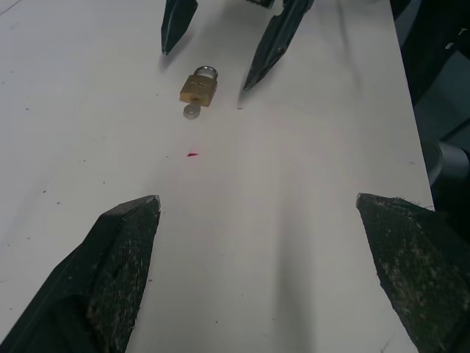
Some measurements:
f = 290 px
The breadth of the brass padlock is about 0.023 m.
